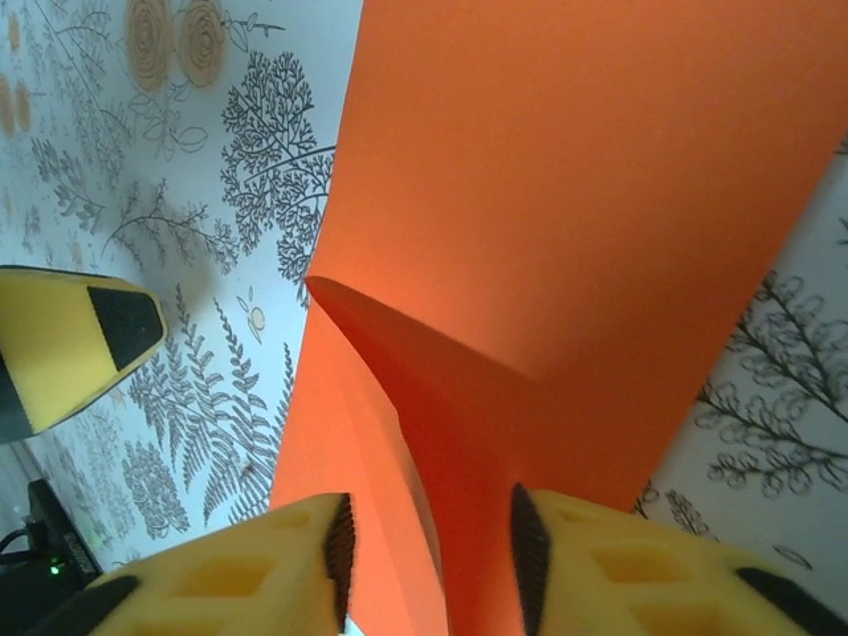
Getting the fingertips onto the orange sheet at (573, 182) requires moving 2.5 centimetres to the right, 5.5 centimetres up and 2.3 centimetres forward.
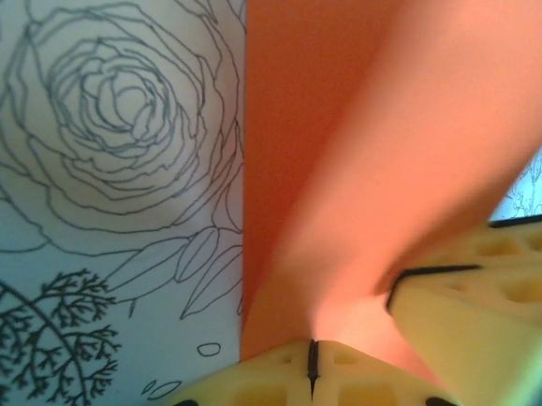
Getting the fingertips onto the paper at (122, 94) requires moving 2.6 centimetres to the left, 6.6 centimetres up and 1.8 centimetres back.
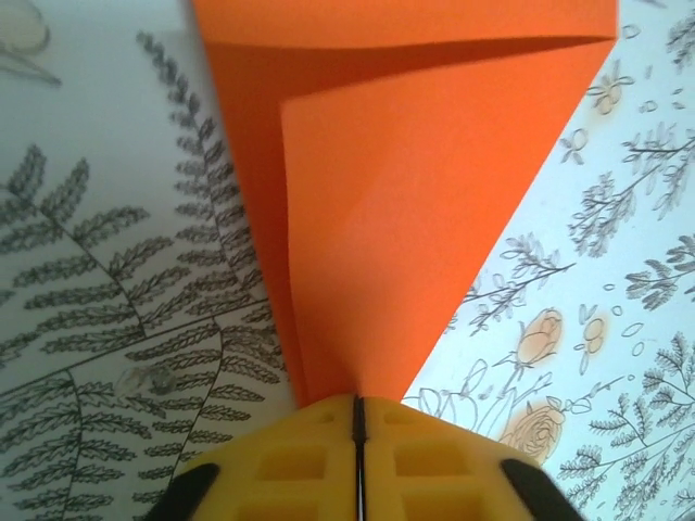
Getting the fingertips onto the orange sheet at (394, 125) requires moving 0.6 centimetres to the right, 6.0 centimetres up and 1.5 centimetres forward.
